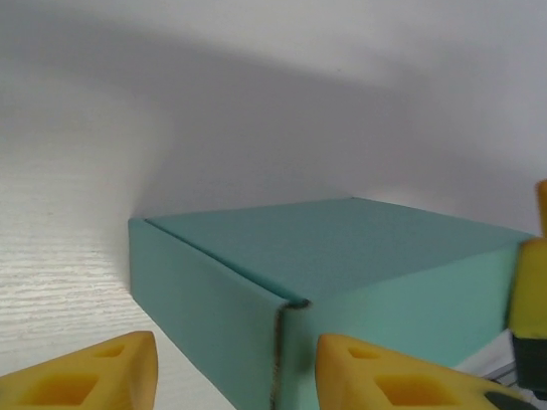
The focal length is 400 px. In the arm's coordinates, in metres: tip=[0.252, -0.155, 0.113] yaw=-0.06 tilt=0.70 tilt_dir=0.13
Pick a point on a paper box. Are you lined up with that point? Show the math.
Paper box: at (340, 266)
Where the gripper would land if lowered straight down: (97, 229)
Error right in the picture ≈ 0.043 m
Error up in the picture ≈ 0.006 m, ignoring height (the point only appears below the landing spot because of the viewpoint)
Picture right, in the arm's axes = (cos(yaw), sin(yaw)) = (cos(-0.06), sin(-0.06)) = (0.998, -0.060)
Picture up, in the arm's axes = (-sin(yaw), cos(yaw)) = (0.060, 0.998)
Move = error right * picture right + error up * picture up = 0.043 * (0.998, -0.060) + 0.006 * (0.060, 0.998) = (0.043, 0.003) m
New position = tip + move = (0.252, -0.155) + (0.043, 0.003) = (0.295, -0.152) m
Distance to move = sqrt(0.043^2 + 0.003^2) = 0.043 m
Lined up (within 0.02 m)? 0.043 >= 0.02, so no
